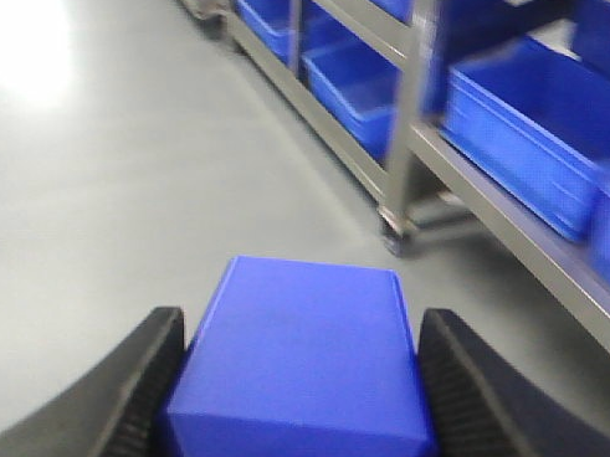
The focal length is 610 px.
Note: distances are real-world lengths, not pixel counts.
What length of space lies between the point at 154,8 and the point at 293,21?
4.167 feet

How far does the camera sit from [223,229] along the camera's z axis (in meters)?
1.686

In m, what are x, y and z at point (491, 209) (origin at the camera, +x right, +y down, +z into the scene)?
(0.364, -0.038, 1.205)

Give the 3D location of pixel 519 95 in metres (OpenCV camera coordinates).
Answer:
(0.503, -0.314, 1.434)

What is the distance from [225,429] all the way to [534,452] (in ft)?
0.150

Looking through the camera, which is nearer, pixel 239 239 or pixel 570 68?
pixel 570 68

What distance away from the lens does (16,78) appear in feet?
7.485

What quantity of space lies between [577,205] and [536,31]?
61.5cm

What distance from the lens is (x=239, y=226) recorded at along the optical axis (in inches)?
66.94

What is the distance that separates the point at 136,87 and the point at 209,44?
0.490 m

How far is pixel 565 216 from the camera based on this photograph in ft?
3.659

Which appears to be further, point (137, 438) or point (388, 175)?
point (388, 175)

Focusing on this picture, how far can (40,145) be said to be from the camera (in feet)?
6.389

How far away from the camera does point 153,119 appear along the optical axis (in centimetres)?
212.1

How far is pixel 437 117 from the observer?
1441 mm

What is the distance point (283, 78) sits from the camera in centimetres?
211.7

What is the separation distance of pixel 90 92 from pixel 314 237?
3.666 ft

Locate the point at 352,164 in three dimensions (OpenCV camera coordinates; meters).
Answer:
(0.138, -0.188, 1.789)

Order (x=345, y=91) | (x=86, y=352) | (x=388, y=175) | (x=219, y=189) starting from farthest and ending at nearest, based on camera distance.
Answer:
(x=345, y=91) > (x=219, y=189) > (x=388, y=175) > (x=86, y=352)

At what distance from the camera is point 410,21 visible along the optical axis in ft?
4.422

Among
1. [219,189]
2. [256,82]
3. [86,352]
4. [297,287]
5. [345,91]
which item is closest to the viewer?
[297,287]

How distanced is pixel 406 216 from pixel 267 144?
649mm

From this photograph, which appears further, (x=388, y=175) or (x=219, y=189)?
(x=219, y=189)
